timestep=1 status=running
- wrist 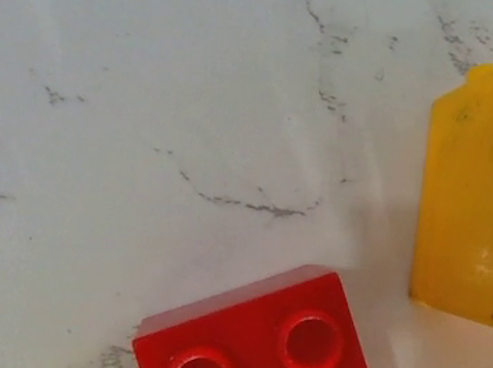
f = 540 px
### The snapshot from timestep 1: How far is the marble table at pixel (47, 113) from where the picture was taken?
About 0.095 meters

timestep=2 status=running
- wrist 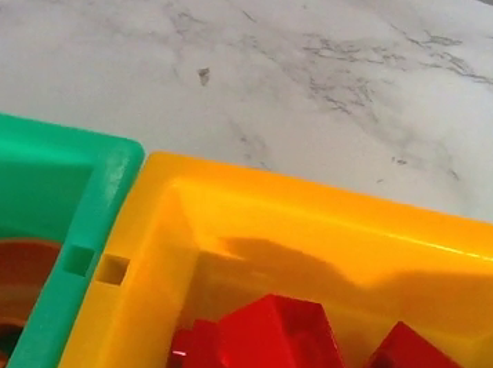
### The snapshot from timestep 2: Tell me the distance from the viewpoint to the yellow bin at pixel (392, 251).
About 0.136 meters

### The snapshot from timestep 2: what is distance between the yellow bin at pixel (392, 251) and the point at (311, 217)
About 0.023 meters

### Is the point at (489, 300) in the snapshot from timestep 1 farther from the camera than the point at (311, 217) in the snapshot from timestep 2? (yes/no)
No

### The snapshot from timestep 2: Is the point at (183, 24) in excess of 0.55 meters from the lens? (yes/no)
No

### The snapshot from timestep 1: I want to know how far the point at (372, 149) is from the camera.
About 0.101 meters

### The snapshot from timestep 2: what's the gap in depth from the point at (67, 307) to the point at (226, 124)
About 0.113 meters

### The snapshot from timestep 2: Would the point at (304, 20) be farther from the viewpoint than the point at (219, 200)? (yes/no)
Yes

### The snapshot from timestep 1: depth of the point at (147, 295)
About 0.094 meters

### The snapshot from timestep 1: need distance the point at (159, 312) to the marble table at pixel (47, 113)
About 0.039 meters

